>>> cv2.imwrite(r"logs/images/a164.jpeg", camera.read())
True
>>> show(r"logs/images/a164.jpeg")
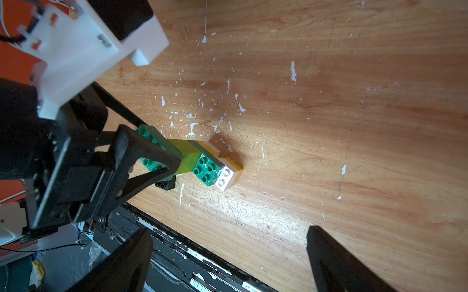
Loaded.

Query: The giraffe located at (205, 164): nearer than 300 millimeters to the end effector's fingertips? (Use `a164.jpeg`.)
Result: yes
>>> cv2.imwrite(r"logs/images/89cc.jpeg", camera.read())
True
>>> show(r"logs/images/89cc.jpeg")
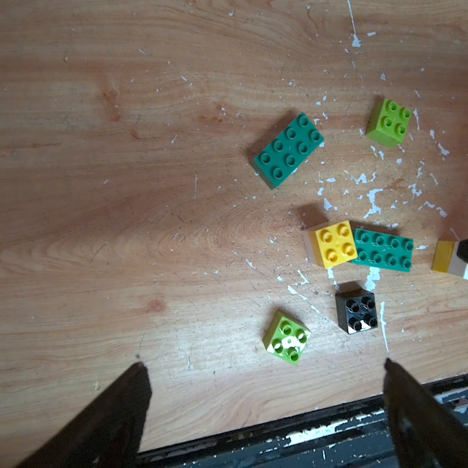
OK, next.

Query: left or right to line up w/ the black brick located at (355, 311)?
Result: right
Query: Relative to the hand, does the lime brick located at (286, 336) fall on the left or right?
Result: right
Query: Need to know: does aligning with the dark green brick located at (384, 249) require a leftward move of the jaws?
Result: no
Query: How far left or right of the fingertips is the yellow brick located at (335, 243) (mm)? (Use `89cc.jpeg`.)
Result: 62 to the right
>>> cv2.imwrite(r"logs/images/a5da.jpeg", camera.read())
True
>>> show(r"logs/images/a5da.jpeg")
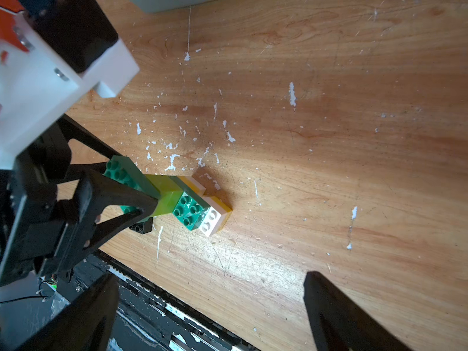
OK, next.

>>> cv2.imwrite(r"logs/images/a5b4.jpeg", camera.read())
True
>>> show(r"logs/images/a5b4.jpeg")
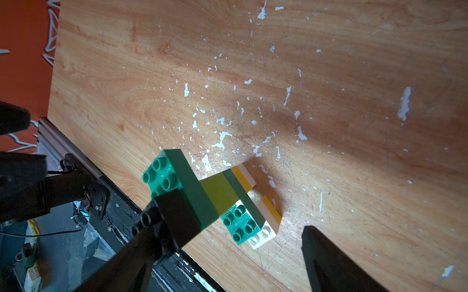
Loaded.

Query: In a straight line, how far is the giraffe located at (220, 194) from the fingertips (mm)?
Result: 50
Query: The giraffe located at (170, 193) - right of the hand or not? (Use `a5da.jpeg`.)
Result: no
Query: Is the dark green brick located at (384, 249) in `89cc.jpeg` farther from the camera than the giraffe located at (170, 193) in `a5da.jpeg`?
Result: yes
